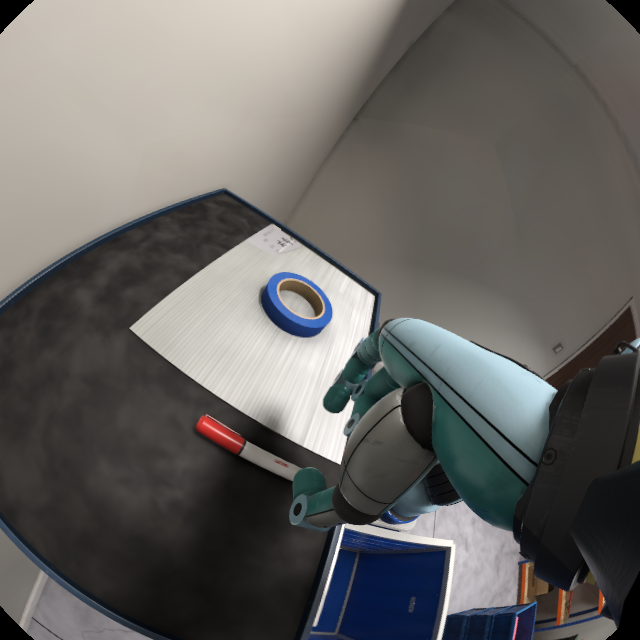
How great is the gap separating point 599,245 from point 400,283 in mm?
1492

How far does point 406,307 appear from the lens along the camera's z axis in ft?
5.30

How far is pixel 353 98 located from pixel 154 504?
4.282 ft

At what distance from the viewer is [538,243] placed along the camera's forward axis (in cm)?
111.0

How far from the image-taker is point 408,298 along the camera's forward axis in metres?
1.58

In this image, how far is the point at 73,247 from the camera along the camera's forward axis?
0.22 meters

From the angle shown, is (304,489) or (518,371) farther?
(304,489)

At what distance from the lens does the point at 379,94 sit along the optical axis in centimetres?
93.5

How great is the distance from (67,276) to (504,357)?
0.41 meters

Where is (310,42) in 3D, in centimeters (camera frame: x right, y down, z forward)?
(-2.0, -57.2, 31.1)

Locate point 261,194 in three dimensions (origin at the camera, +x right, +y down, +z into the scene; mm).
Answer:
(-200, -429, 798)

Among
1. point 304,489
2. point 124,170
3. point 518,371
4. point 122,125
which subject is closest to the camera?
point 518,371

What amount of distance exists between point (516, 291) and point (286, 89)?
165.1 cm

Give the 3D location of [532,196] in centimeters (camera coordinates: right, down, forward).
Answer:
(118.7, -69.0, 98.1)

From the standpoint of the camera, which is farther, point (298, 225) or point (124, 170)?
point (298, 225)

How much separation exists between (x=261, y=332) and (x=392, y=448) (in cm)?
28.1

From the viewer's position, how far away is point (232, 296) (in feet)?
1.15

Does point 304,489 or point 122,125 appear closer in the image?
point 304,489

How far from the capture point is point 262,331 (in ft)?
1.12

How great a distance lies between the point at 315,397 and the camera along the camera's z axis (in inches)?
12.49

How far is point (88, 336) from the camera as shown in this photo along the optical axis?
0.650 feet

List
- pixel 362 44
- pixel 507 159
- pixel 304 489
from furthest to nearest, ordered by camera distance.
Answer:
pixel 507 159
pixel 362 44
pixel 304 489

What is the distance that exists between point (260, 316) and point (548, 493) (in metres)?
0.35
